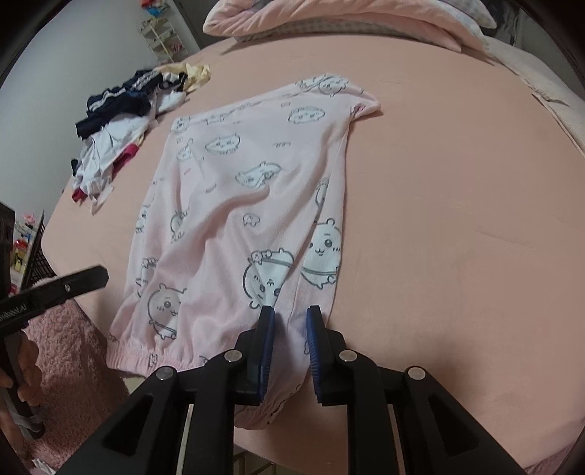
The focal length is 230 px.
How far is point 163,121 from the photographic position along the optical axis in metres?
0.347

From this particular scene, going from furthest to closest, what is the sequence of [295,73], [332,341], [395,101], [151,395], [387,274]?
[295,73] > [395,101] > [387,274] > [332,341] > [151,395]

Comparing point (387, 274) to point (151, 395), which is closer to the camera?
point (151, 395)

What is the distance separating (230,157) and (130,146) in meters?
0.342

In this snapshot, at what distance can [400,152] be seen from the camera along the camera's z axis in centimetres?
16.6

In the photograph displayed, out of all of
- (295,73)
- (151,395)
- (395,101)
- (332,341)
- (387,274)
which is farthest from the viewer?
(295,73)

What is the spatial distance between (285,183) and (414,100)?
20.6cm

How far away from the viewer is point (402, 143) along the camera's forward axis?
170 millimetres

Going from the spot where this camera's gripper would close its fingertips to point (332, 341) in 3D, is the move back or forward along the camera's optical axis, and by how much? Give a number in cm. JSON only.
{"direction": "back", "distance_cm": 4.5}

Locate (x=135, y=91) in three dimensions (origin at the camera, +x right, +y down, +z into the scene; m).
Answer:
(-0.352, -0.372, 0.316)

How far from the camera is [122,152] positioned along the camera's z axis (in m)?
0.333

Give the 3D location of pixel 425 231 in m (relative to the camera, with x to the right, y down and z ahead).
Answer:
(0.091, -0.016, 0.133)

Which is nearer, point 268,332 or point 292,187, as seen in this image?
point 268,332

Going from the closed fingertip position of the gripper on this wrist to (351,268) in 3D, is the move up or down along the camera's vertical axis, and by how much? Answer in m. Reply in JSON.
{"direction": "up", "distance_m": 0.028}

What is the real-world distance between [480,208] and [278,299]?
0.536 feet

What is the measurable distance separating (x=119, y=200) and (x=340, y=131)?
1.057 ft

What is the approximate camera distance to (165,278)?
5.50 inches

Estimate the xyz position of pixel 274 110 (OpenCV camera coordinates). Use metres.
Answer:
(-0.017, -0.153, 0.204)

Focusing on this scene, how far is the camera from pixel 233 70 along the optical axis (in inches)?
14.51

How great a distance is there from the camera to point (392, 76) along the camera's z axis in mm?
220

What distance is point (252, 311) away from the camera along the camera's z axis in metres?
0.117

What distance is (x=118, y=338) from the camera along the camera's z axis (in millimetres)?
134

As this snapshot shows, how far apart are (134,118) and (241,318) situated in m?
0.516

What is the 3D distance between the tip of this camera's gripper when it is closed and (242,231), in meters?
0.061

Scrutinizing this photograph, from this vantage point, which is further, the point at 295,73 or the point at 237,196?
the point at 295,73

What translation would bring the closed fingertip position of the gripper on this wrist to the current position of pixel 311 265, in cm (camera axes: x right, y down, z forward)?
(1.1, -3.0, 0.0)

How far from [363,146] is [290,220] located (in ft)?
0.351
